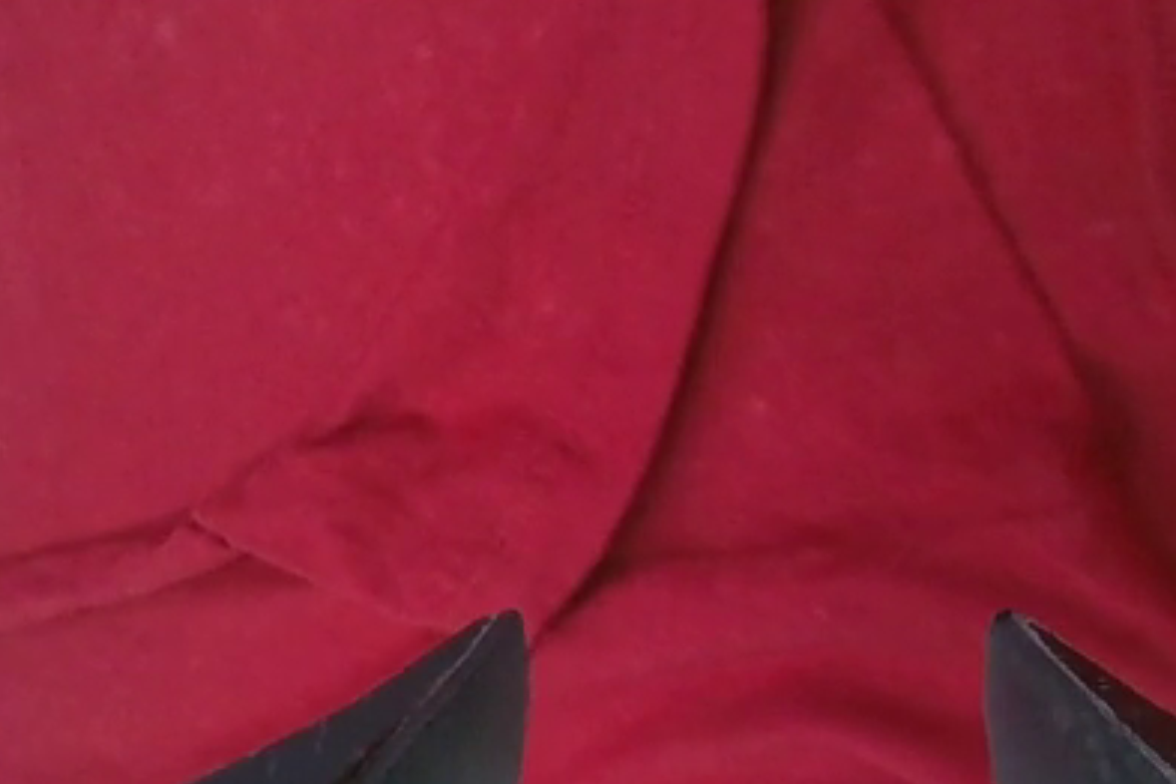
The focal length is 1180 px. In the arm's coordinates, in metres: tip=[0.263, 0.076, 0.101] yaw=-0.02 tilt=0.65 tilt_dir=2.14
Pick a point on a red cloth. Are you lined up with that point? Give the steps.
Red cloth: pixel (701, 219)
Where the gripper would land if lowered straight down: (937, 447)
Gap right in the picture ≈ -0.046 m
Gap up in the picture ≈ 0.041 m
Picture right, in the arm's axes = (cos(yaw), sin(yaw)) = (cos(-0.02), sin(-0.02)) = (1.000, -0.020)
Picture up, in the arm's axes = (-sin(yaw), cos(yaw)) = (0.020, 1.000)
Move = gap right · picture right + gap up · picture up = -0.046 · (1.000, -0.020) + 0.041 · (0.020, 1.000) = (-0.045, 0.042) m
Goal = tip + move = (0.263, 0.076) + (-0.045, 0.042) = (0.218, 0.118) m
Length of the move = √((-0.045)² + 0.042²) = 0.062 m
Lined up (within 0.02 m)? 0.062 ≥ 0.02, so no
